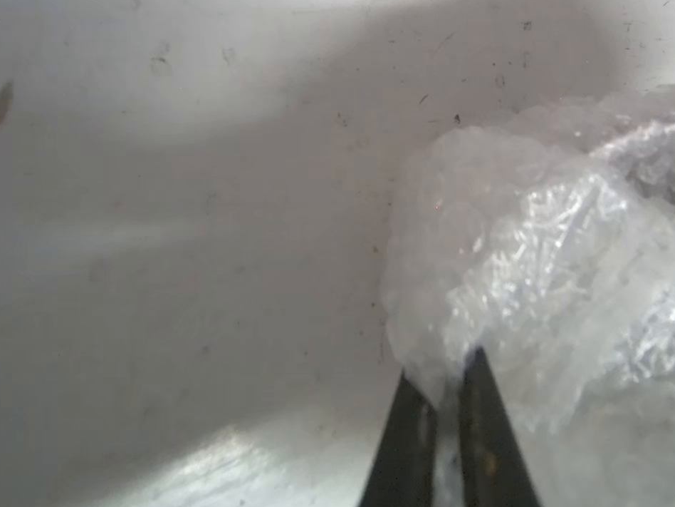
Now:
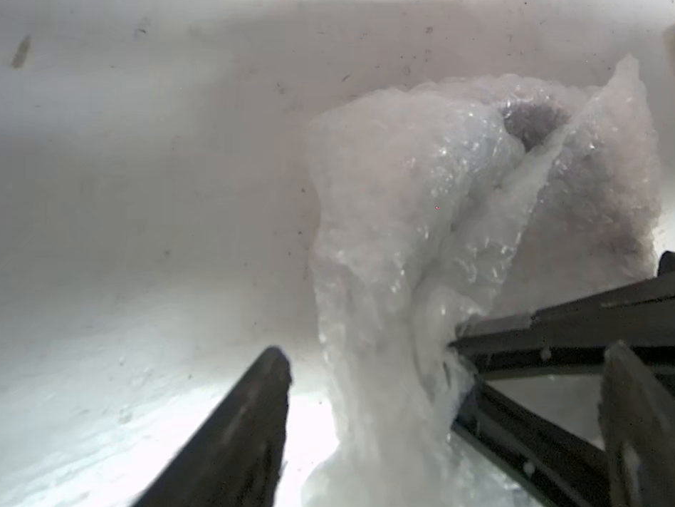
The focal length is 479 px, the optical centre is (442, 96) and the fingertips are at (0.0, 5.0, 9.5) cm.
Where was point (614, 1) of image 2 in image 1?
out of view
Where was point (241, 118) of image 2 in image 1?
[293, 166]
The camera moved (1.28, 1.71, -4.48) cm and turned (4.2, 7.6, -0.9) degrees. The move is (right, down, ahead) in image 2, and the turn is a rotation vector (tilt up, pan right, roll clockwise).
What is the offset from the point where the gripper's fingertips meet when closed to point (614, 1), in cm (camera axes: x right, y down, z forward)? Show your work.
In image 1: out of view, so can't triangulate
Depth by eye ≈ 30.4 cm
Right of the camera ≈ 10.9 cm
Down from the camera ≈ -5.6 cm
From the fingertips = (right, down, depth) − fingertips = (10.9, -5.6, 30.4) − (0.0, 5.0, 9.5) = (10.9, -10.6, 20.9) cm
Between the fingers? no
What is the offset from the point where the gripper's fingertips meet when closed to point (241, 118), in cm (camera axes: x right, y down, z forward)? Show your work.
In image 1: (293, 166)
Lens distortion: small
With the camera's turn undone = (293, 166) rotated by (-4.2, -7.6, 0.9) degrees = (216, 204)
Shift in y = 204 − 118 = 86 px
Pixels from centre = 204 − 96 = 108 px
Depth = (focal length × move down − pixels from centre × move ahead) / shift = (479 × 1.71 − 108 × (-4.48)) / 86 = (819.09 − (-483.84)) / 86 = 1302.93 / 86 = 15.2 cm
Right of the camera = (x − centre x) × depth / focal length = (241 − 442) × 15.2 / 479 = -6.4 cm
Down from the camera = (y − centre y) × depth / focal length = (118 − 96) × 15.2 / 479 = 0.7 cm
From the fingertips = (right, down, depth) − fingertips = (-6.4, 0.7, 15.2) − (0.0, 5.0, 9.5) = (-6.4, -4.3, 5.7) cm
Between the fingers? no
